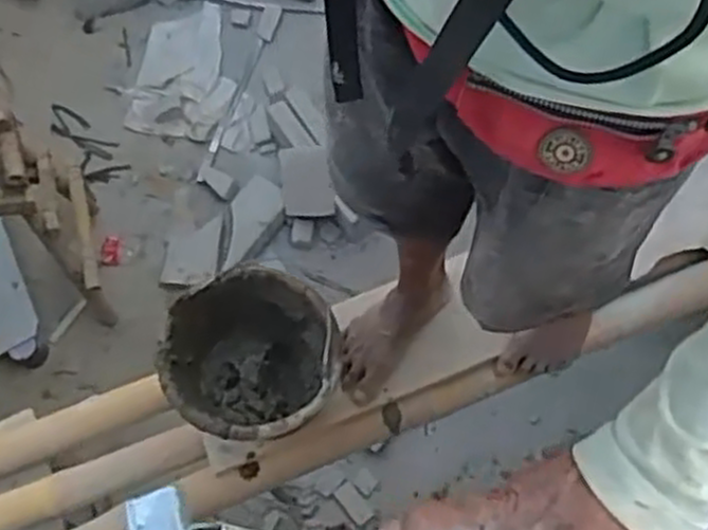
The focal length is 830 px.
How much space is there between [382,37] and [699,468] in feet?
1.335

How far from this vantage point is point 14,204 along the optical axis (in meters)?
2.649

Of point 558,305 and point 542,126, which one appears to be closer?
point 542,126

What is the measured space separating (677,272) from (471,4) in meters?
0.998

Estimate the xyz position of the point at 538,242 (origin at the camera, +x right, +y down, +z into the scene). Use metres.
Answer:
(0.155, -0.019, 0.701)

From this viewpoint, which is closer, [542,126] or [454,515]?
[454,515]

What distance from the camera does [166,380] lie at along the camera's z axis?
1112mm

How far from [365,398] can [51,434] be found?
0.527 metres

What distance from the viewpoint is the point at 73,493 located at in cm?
129.5

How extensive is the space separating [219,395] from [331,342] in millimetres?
199

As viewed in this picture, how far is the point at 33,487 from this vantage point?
1284mm

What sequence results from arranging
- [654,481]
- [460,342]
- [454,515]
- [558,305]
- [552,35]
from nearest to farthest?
[654,481], [454,515], [552,35], [558,305], [460,342]

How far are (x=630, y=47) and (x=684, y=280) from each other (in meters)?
0.939

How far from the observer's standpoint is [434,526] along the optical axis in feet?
1.302

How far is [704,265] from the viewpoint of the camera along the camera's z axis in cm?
131.3

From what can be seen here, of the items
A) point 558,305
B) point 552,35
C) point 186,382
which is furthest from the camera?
point 186,382

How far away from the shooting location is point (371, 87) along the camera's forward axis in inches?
27.66

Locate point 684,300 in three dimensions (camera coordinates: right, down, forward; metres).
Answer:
(0.517, 0.056, 1.302)

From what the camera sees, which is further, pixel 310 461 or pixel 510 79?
pixel 310 461

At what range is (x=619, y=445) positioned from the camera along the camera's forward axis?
1.198 ft

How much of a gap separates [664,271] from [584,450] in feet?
3.347

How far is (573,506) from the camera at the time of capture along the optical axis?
0.369 metres

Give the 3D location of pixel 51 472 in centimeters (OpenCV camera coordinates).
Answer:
(-47.3, 32.4, 130.7)
